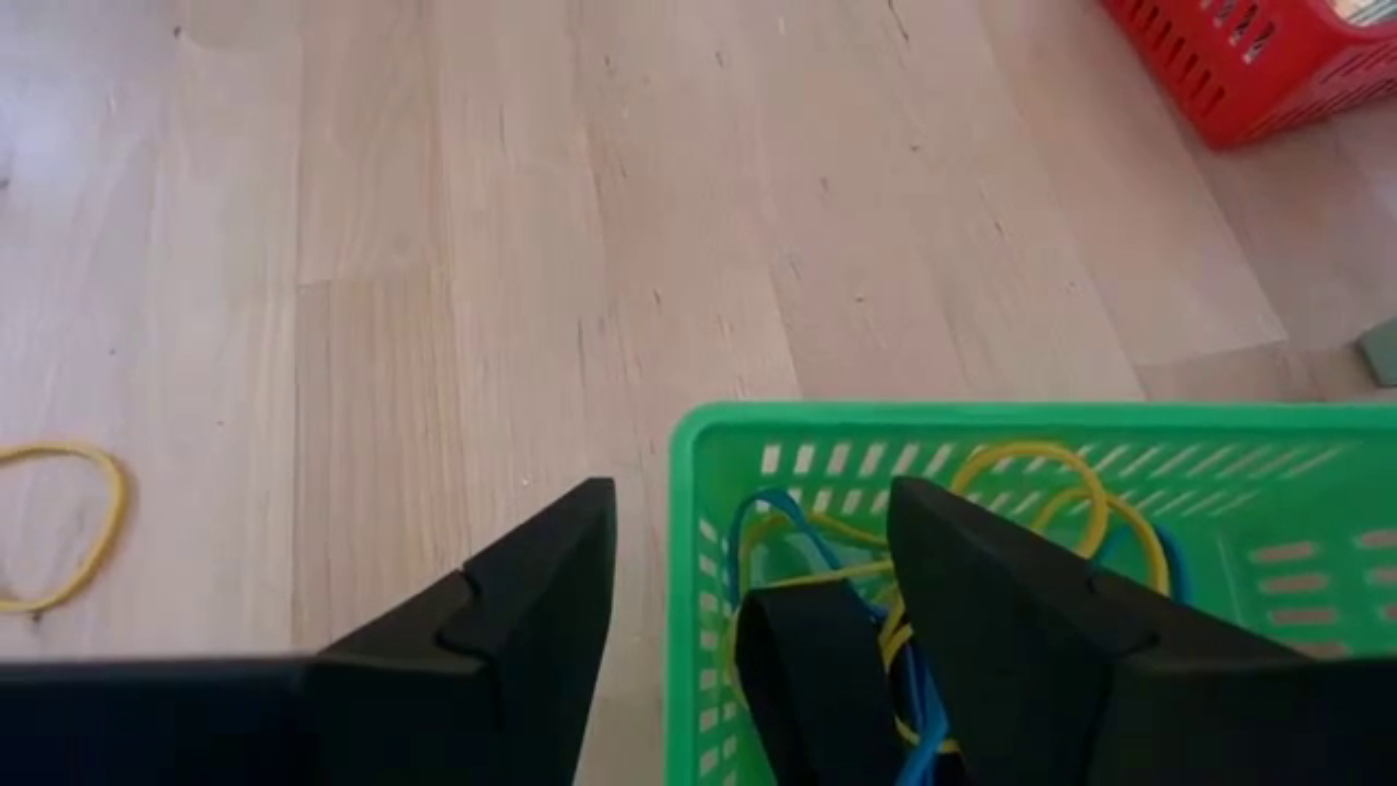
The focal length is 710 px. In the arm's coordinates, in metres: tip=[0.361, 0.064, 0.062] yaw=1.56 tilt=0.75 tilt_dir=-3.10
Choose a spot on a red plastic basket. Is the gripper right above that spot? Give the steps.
Red plastic basket: at (1262, 64)
Spot straight below the gripper: (755, 573)
Gap right in the image ≈ 0.143 m
Gap up in the image ≈ 0.133 m
Image right, in the arm's axes = (cos(yaw), sin(yaw)) = (cos(1.56), sin(1.56)) = (0.011, 1.000)
Image up, in the arm's axes = (-sin(yaw), cos(yaw)) = (-1.000, 0.011)
Move = gap right * image right + gap up * image up = 0.143 * (0.011, 1.000) + 0.133 * (-1.000, 0.011) = (-0.131, 0.144) m
New position = tip + move = (0.361, 0.064) + (-0.131, 0.144) = (0.230, 0.208) m
Distance to move = sqrt((-0.131)^2 + 0.144^2) = 0.195 m
Lined up (within 0.02 m)? 0.195 >= 0.02, so no
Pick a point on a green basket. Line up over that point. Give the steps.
Green basket: at (1262, 479)
Spot straight below the gripper: (755, 573)
Gap right in the image ≈ 0.110 m
Gap up in the image ≈ 0.016 m
Image right, in the arm's axes = (cos(yaw), sin(yaw)) = (cos(1.56), sin(1.56)) = (0.011, 1.000)
Image up, in the arm's axes = (-sin(yaw), cos(yaw)) = (-1.000, 0.011)
Move = gap right * image right + gap up * image up = 0.110 * (0.011, 1.000) + 0.016 * (-1.000, 0.011) = (-0.015, 0.110) m
New position = tip + move = (0.361, 0.064) + (-0.015, 0.110) = (0.346, 0.174) m
Distance to move = sqrt((-0.015)^2 + 0.110^2) = 0.111 m
Lined up before the move (within 0.02 m)? 0.111 >= 0.02, so no
